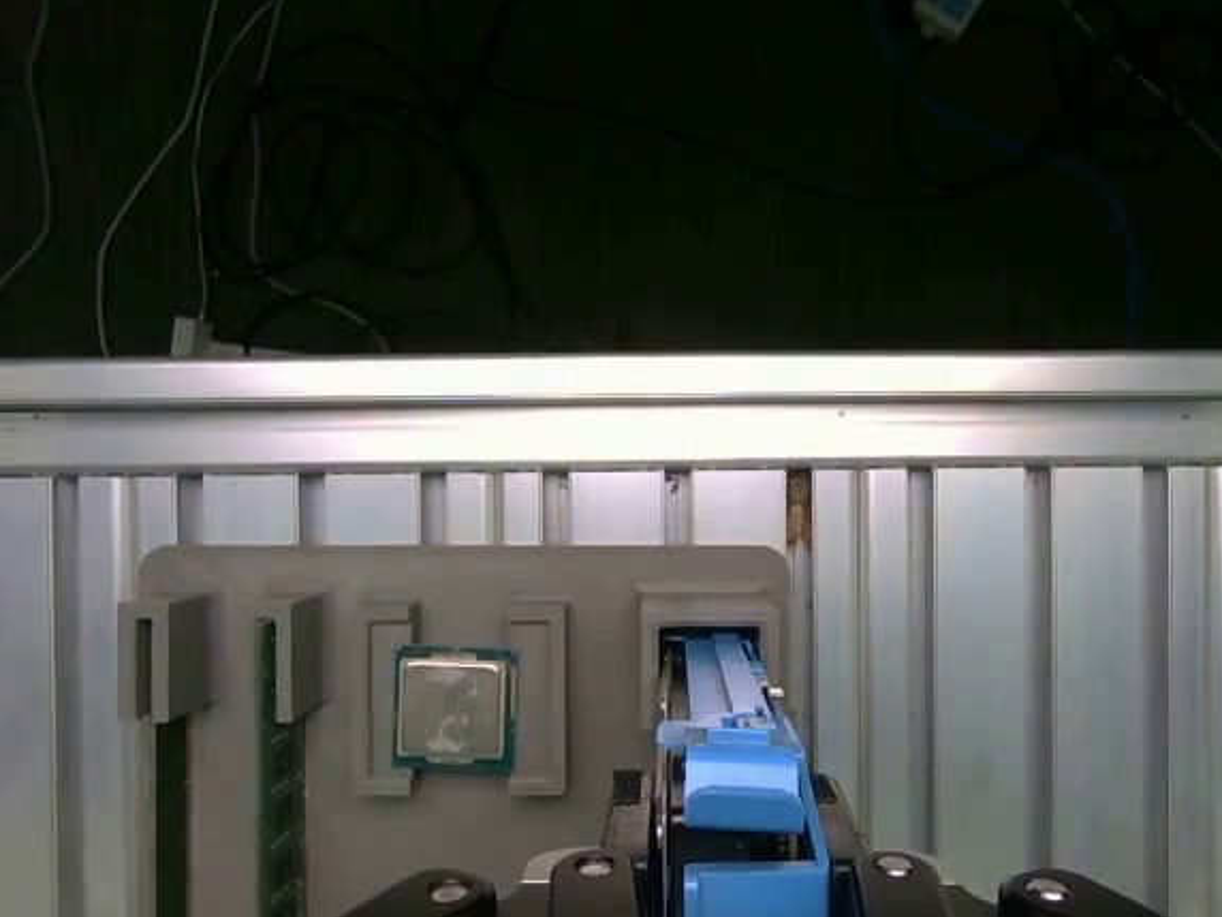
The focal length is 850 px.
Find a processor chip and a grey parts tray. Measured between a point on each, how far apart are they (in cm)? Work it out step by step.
Processor chip: at (456, 695), depth: about 25.5 cm
Grey parts tray: at (580, 612), depth: about 26.7 cm
Gap in the image plane: about 4.3 cm
Depth gap = 26.7 - 25.5 = 1.2 cm
Total distance = sqrt(gap in the image plane^2 + depth gap^2) = sqrt(4.3^2 + 1.2^2) = 4.5 cm
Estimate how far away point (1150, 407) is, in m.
0.281
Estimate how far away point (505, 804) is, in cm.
26.7
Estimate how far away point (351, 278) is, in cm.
109.8
